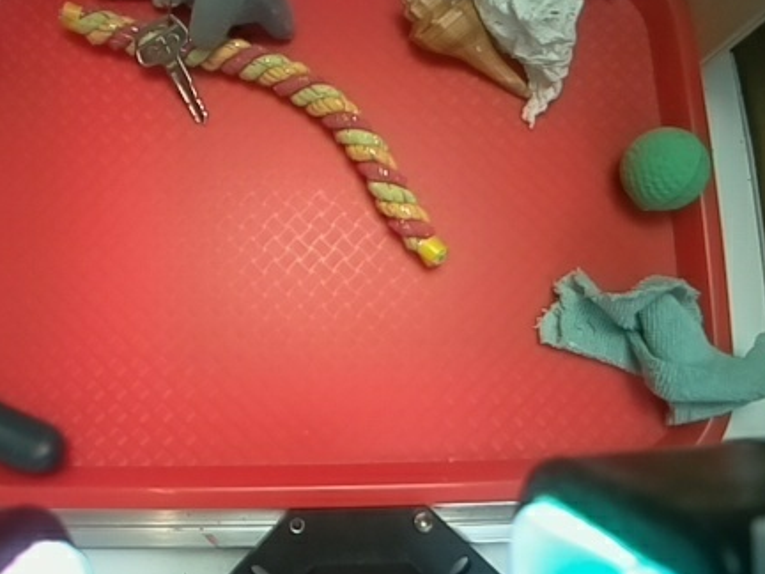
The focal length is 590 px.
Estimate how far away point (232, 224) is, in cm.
30.1
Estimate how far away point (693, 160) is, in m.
0.27
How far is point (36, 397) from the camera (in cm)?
29.3
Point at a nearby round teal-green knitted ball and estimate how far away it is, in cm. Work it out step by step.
Location: (664, 169)
Endpoints: (618, 169), (710, 169)
Size in pixels = 710 - 618 = 92 px
True size ≈ 4.2 cm
Depth = focal length · true size / size in pixels = 590 · 4.2 / 92 = 26.9 cm
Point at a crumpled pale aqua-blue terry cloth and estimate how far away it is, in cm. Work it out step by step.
Location: (664, 346)
Endpoints: (559, 282), (759, 399)
Size in pixels = √((759 - 559)² + (399 - 282)²) = 232 px
True size ≈ 11.3 cm
Depth = focal length · true size / size in pixels = 590 · 11.3 / 232 = 28.7 cm
